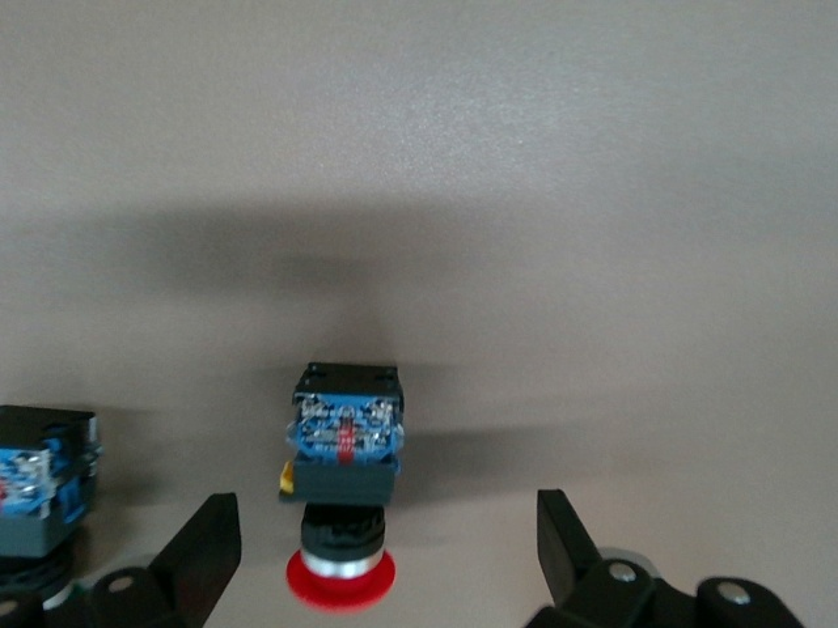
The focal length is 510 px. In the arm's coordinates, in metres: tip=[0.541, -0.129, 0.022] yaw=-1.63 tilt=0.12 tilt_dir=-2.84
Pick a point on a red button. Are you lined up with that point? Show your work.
Red button: pixel (343, 486)
Going straight down, the gripper lands at: (388, 500)
Offset right in the image ≈ -0.013 m
Offset up in the image ≈ 0.012 m
Image right, in the arm's axes = (cos(yaw), sin(yaw)) = (cos(-1.63), sin(-1.63)) = (-0.059, -0.998)
Image up, in the arm's axes = (-sin(yaw), cos(yaw)) = (0.998, -0.059)
Move = offset right * image right + offset up * image up = -0.013 * (-0.059, -0.998) + 0.012 * (0.998, -0.059) = (0.013, 0.012) m
Target = tip + move = (0.541, -0.129) + (0.013, 0.012) = (0.554, -0.117) m
Distance to move = sqrt(0.013^2 + 0.012^2) = 0.018 m
Lined up (within 0.02 m)? 0.018 < 0.02, so yes
